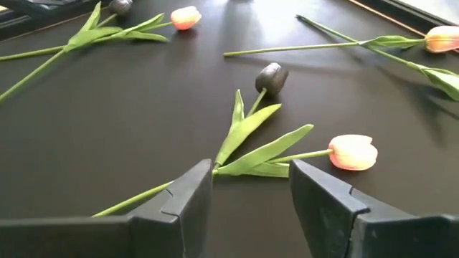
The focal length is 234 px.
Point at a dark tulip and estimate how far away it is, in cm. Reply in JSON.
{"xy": [272, 77], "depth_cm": 28.1}
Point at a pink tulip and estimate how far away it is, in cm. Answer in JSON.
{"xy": [351, 152], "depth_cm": 22.5}
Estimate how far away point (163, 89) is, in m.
0.325
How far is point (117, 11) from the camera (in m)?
0.413
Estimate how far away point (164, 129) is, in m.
0.284
